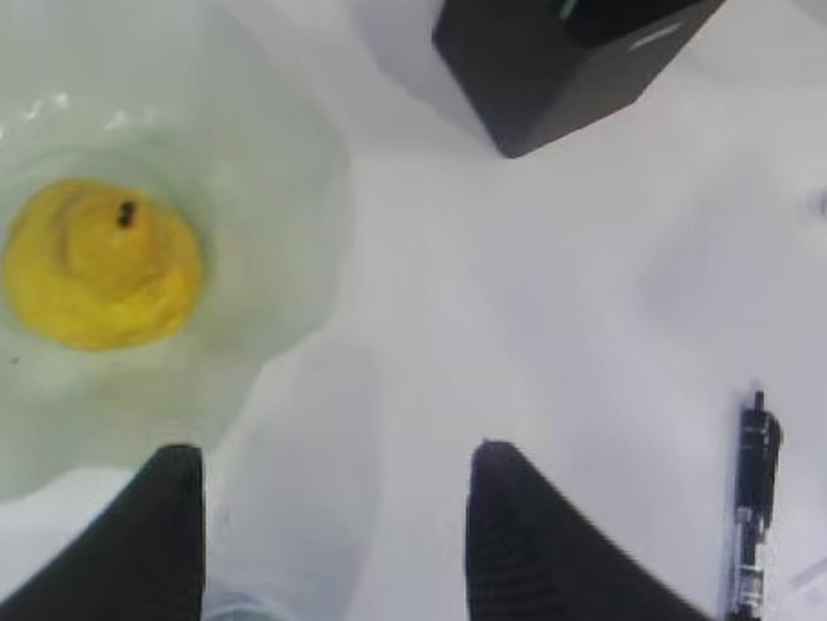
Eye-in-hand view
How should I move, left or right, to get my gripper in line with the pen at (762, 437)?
Right.
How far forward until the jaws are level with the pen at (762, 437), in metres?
0.227 m.
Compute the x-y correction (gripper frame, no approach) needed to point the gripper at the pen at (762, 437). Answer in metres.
Right 0.182 m; down 0.127 m.
